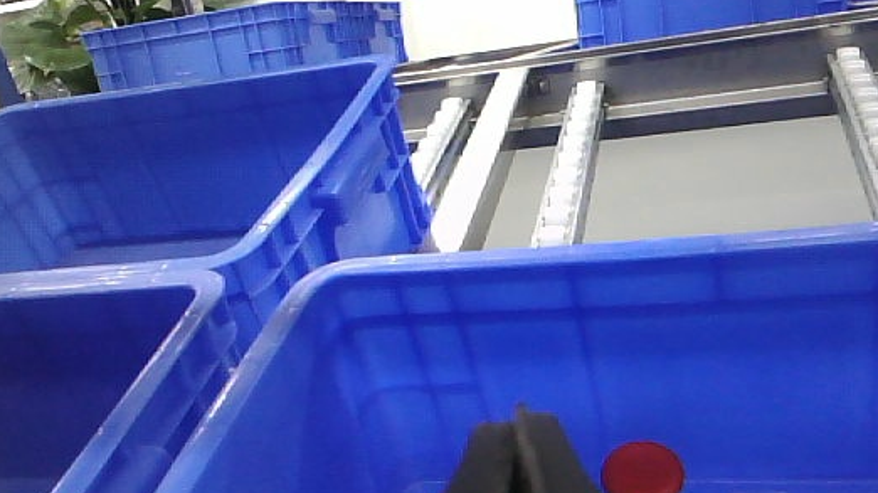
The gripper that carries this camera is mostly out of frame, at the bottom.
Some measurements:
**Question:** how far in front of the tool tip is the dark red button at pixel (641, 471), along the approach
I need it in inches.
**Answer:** Still 9.4 in.

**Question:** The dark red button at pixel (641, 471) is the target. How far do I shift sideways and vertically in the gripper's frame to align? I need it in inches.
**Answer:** To line the gripper up with the dark red button at pixel (641, 471) in its own frame, it should move 2.5 in to the right and 6.5 in down.

